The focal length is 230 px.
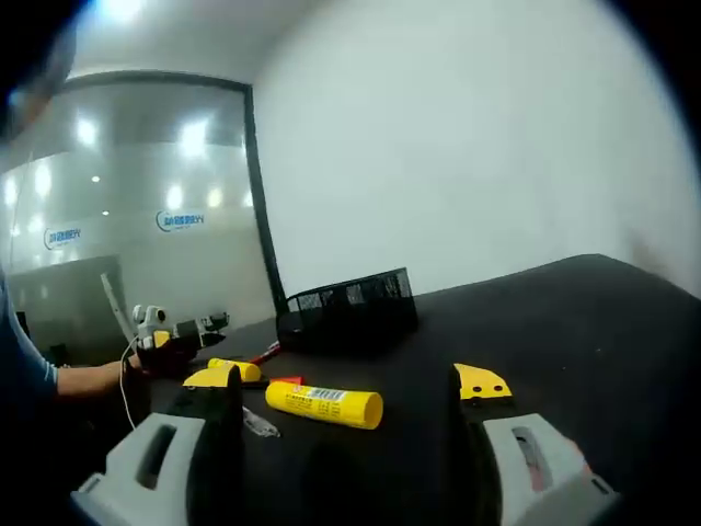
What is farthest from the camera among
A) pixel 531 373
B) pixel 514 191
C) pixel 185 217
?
pixel 185 217

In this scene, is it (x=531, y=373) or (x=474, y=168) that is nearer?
(x=531, y=373)

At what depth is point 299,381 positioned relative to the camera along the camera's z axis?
0.764ft

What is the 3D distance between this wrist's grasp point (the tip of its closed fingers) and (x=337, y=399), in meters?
0.051

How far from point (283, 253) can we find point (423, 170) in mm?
751

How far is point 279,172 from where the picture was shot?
1.045 m

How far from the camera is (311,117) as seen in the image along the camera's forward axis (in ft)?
2.830

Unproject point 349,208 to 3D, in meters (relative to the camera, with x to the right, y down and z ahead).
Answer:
(0.006, -0.185, 0.800)

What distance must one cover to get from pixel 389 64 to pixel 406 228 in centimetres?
60.6

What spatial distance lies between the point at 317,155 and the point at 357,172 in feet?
0.766

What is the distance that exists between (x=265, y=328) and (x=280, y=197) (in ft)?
2.027

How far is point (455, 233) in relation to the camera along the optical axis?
22.83 inches

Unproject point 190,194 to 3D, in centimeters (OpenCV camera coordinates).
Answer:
(-75.7, -32.1, 89.0)

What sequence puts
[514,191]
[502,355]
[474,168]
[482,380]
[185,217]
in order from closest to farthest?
1. [482,380]
2. [502,355]
3. [514,191]
4. [474,168]
5. [185,217]

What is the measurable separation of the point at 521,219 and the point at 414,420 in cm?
54.8

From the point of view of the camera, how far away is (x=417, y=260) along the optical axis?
2.179ft

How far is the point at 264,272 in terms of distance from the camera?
1117mm

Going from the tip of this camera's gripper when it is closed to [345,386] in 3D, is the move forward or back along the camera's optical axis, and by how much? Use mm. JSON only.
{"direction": "forward", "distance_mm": 86}

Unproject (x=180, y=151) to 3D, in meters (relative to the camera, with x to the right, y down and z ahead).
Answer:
(-0.864, -0.565, 0.861)

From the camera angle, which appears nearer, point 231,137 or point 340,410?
point 340,410

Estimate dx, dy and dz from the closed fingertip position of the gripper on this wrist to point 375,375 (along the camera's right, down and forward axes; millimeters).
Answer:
(17, 65, 96)

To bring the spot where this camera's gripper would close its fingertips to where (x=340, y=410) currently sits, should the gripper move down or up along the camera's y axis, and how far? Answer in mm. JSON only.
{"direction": "down", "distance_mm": 48}

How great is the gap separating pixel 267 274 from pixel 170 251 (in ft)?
1.663

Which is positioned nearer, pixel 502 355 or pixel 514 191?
pixel 502 355

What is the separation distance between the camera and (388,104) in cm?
63.2

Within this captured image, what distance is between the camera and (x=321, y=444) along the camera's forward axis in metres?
0.123

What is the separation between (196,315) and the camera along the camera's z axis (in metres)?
0.828
